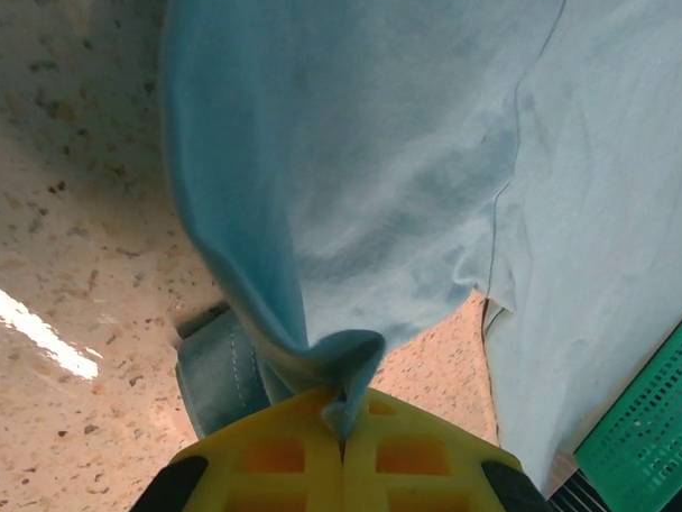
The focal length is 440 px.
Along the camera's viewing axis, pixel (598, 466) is 0.599 m out.
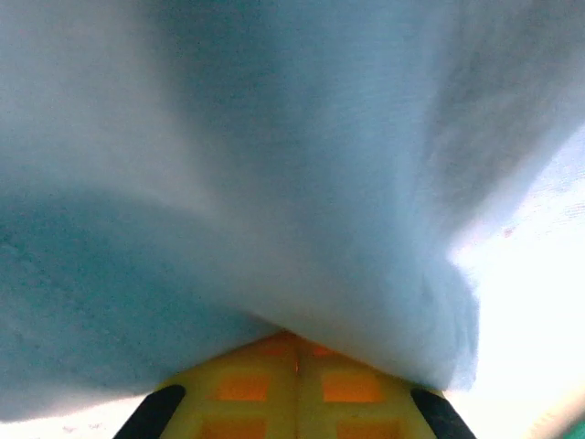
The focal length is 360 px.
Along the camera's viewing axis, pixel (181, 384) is 0.064 m out.
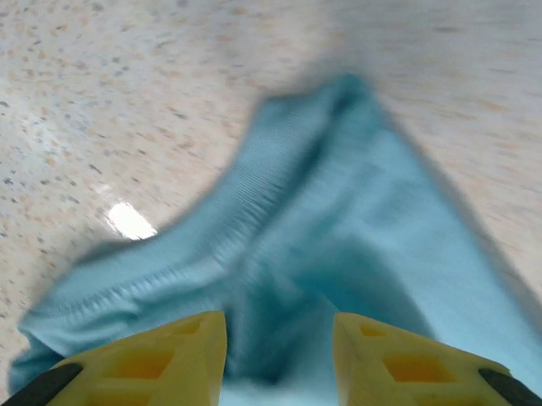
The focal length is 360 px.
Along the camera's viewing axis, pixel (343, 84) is 0.145 m out.
